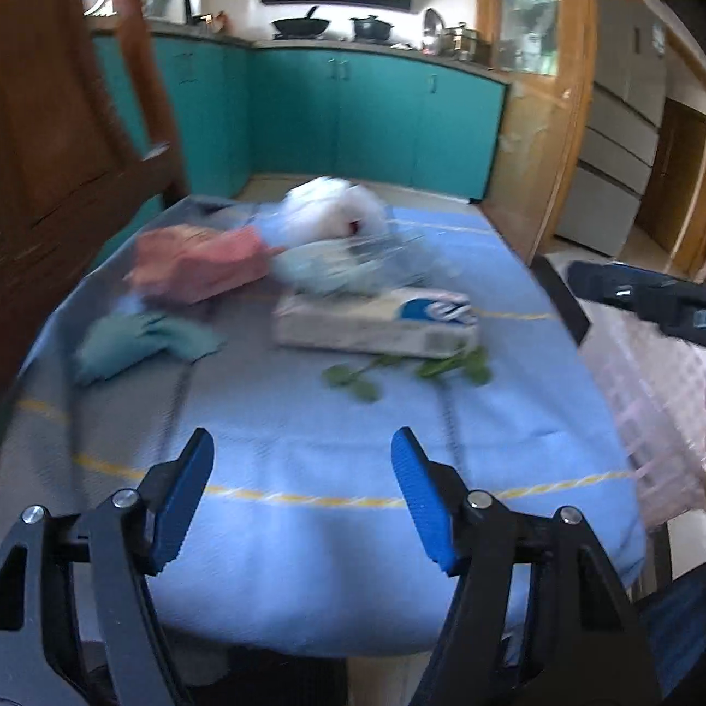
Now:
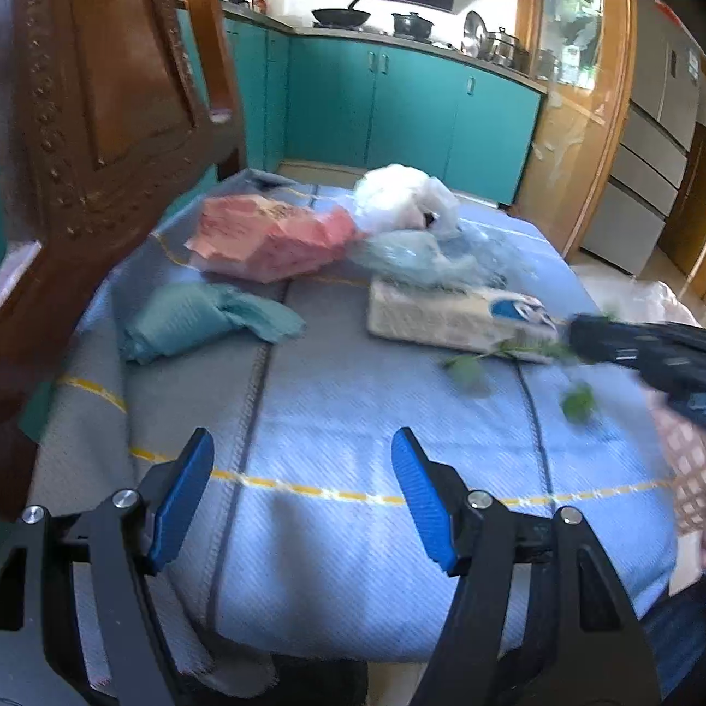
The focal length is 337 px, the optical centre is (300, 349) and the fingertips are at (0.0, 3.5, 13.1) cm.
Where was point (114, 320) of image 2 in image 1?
[60, 349]
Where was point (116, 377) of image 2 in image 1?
[62, 398]
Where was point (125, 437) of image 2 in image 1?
[71, 449]
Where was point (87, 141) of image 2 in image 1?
[20, 206]
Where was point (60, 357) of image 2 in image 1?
[11, 385]
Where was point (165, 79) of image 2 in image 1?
[92, 132]
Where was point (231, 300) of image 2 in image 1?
[157, 324]
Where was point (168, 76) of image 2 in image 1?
[96, 127]
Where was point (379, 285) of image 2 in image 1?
[291, 297]
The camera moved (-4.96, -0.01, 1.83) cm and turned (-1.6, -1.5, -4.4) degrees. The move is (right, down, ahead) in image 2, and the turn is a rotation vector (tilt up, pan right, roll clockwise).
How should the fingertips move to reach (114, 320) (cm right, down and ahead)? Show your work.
Same point in image 1: (60, 349)
Lens distortion: too large to triangulate
Depth ~ 17.3 cm
Right of the camera ~ -10.7 cm
Down from the camera ~ -1.7 cm
Offset = (right, down, depth) - fingertips = (-10.7, -1.7, 17.3) - (0.0, 3.5, 13.1) = (-10.7, -5.2, 4.2) cm
Would the fingertips close on that exact spot? no
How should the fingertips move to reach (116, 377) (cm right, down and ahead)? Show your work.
Same point in image 1: (62, 398)
Lens distortion: too large to triangulate
Depth ~ 15.3 cm
Right of the camera ~ -9.4 cm
Down from the camera ~ 1.4 cm
Offset = (right, down, depth) - fingertips = (-9.4, 1.4, 15.3) - (0.0, 3.5, 13.1) = (-9.4, -2.1, 2.2) cm
Would the fingertips close on that exact spot? no
